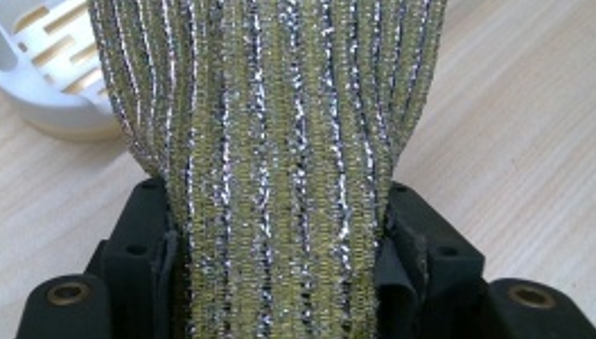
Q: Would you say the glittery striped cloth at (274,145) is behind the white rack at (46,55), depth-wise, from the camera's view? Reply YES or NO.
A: NO
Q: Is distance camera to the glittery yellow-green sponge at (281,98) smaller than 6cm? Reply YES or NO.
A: NO
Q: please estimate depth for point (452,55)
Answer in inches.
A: around 8.3in
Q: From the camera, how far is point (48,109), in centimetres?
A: around 15.2cm
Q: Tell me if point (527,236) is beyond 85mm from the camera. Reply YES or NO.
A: YES
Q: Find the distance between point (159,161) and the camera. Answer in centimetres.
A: around 9.2cm
